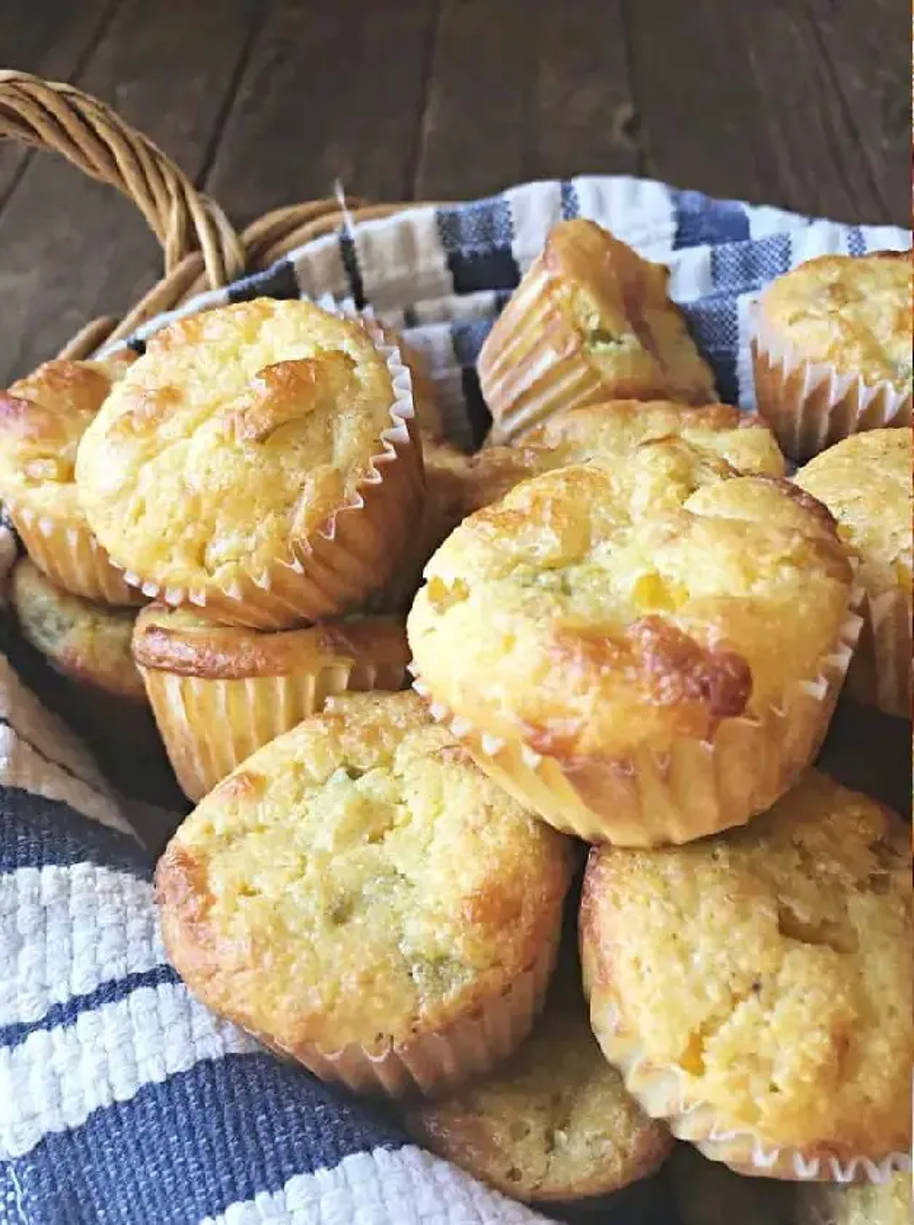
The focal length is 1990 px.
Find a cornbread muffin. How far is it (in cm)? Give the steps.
Location: (639, 640)
Edge pixels: (416, 667), (857, 619)
Span in the image = sqrt((857 - 416)^2 + (667 - 619)^2) = 444 px
Physical span: about 7.2 cm
Distance = focal length * physical span / span in the image = 1990 * 7.2 / 444 = 32.3 cm
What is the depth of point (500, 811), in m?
0.342
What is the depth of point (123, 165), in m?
0.463
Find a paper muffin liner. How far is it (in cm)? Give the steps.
Location: (677, 772)
Edge pixels: (510, 794), (821, 737)
Span in the image = sqrt((821 - 510)^2 + (794 - 737)^2) = 316 px
Physical span: about 5.1 cm
Distance = focal length * physical span / span in the image = 1990 * 5.1 / 316 = 32.1 cm
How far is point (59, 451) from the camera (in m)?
0.419
